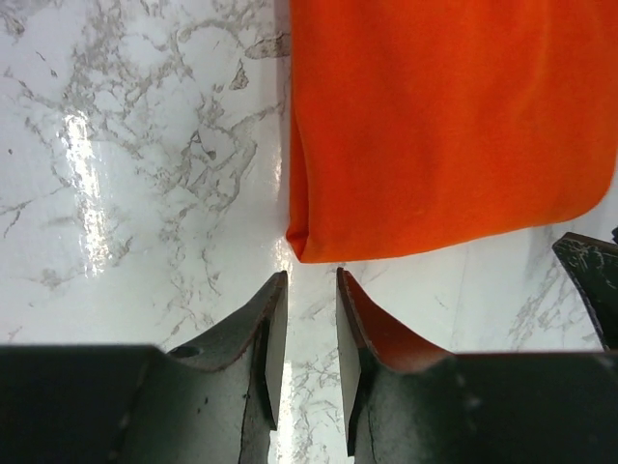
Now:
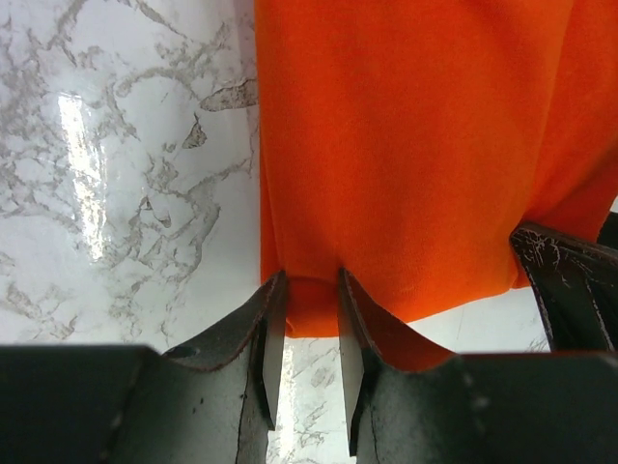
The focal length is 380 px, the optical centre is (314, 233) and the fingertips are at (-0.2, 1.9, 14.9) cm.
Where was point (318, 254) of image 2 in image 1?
[337, 188]
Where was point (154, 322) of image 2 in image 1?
[197, 248]
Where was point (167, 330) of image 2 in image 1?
[207, 257]
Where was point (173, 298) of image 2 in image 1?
[213, 226]
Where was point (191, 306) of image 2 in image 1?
[229, 235]
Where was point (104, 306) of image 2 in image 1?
[156, 230]
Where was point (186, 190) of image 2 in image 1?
[230, 127]
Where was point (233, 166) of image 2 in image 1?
[269, 108]
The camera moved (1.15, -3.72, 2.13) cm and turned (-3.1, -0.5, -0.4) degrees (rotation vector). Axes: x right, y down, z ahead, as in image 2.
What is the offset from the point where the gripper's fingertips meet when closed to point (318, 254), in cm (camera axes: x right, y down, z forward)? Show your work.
Same point in image 1: (337, 188)
Lens distortion: small
Without the rotation = (337, 188) rotated by (3.1, 0.5, 0.4) degrees = (341, 167)
Shift in y = 167 - 254 = -87 px
Pixels from centre = 167 - 233 = -66 px
Depth = (focal length × move down - pixels from centre × move ahead) / shift = (380 × (-3.72) - (-66) × 2.13) / (-87) = (-1413.6 - (-140.58)) / (-87) = -1273.02 / (-87) = 14.6 cm
Right of the camera = (x - centre x) × depth / focal length = (318 - 314) × 14.6 / 380 = 0.2 cm
Down from the camera = (y - centre y) × depth / focal length = (254 - 233) × 14.6 / 380 = 0.8 cm
From the fingertips = (right, down, depth) - fingertips = (0.2, 0.8, 14.6) - (-0.2, 1.9, 14.9) = (0.4, -1.1, -0.3) cm
Between the fingers? maybe
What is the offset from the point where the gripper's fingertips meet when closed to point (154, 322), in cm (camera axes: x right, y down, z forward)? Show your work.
Same point in image 1: (197, 248)
Lens distortion: small
Without the rotation = (197, 248) rotated by (3.1, 0.5, 0.4) degrees = (201, 227)
Shift in y = 227 - 322 = -95 px
Pixels from centre = 227 - 233 = -6 px
Depth = (focal length × move down - pixels from centre × move ahead) / shift = (380 × (-3.72) - (-6) × 2.13) / (-95) = (-1413.6 - (-12.78)) / (-95) = -1400.82 / (-95) = 14.7 cm
Right of the camera = (x - centre x) × depth / focal length = (154 - 314) × 14.7 / 380 = -6.2 cm
Down from the camera = (y - centre y) × depth / focal length = (322 - 233) × 14.7 / 380 = 3.4 cm
From the fingertips = (right, down, depth) - fingertips = (-6.2, 3.4, 14.7) - (-0.2, 1.9, 14.9) = (-6.0, 1.5, -0.2) cm
Between the fingers? no
